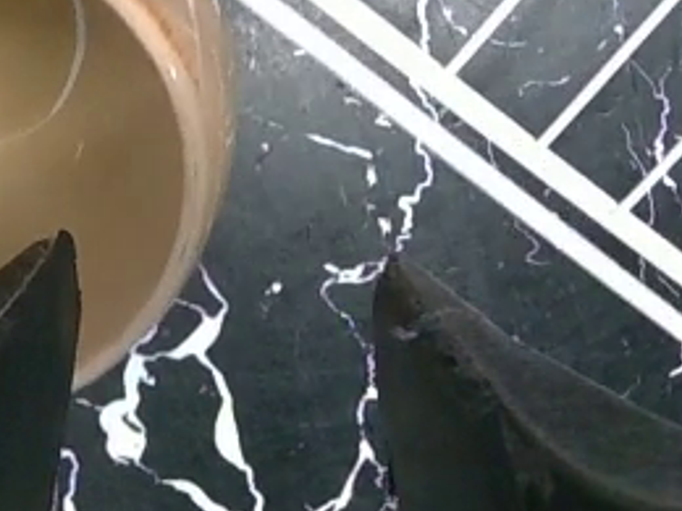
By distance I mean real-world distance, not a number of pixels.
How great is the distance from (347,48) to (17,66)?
0.076 metres

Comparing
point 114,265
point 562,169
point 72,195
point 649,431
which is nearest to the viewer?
point 649,431

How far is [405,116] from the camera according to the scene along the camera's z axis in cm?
25.0

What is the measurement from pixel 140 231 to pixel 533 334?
0.494ft

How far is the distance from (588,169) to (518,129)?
0.024 metres

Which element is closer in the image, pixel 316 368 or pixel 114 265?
pixel 114 265

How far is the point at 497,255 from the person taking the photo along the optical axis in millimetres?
276

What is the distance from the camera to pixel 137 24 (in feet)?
0.438

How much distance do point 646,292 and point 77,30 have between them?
170mm

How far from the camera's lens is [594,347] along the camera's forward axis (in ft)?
0.978

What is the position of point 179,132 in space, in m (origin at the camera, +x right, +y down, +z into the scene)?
(-0.026, -0.020, 0.161)

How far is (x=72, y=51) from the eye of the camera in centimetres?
21.8

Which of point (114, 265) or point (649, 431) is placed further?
point (114, 265)

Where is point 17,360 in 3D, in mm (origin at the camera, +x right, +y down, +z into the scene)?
(-34, 11, 107)

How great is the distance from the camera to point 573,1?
9.71 inches

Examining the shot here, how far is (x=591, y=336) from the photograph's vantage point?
296 millimetres

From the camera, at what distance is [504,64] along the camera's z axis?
9.85 inches

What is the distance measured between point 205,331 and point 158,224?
0.352 feet

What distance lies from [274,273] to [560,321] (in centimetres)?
8.2

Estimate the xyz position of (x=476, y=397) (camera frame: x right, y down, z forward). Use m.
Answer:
(0.012, 0.012, 0.093)

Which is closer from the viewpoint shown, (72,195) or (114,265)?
(114,265)

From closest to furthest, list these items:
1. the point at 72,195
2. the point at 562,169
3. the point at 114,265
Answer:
the point at 114,265
the point at 72,195
the point at 562,169

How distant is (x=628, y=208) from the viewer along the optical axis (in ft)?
0.913
